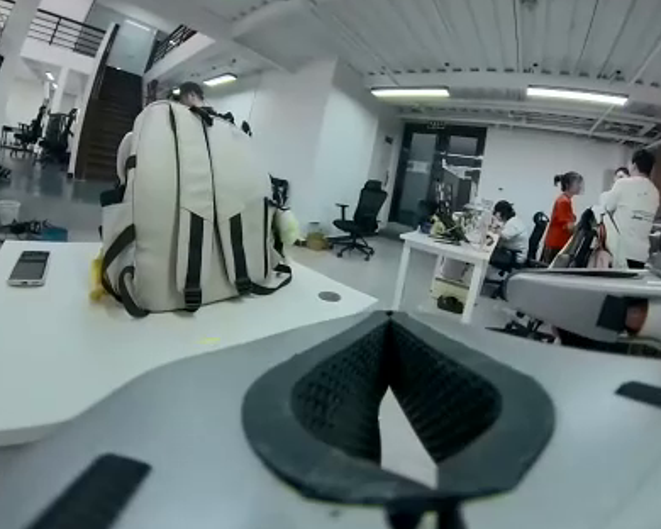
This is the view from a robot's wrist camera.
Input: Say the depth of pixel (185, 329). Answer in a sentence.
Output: It's roughly 0.45 metres from the lens.
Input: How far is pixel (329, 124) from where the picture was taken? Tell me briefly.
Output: Close to 3.34 metres.
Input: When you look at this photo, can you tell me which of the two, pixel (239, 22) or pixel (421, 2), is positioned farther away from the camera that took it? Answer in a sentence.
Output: Pixel (239, 22) is further.
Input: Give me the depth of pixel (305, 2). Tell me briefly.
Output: About 1.62 metres.
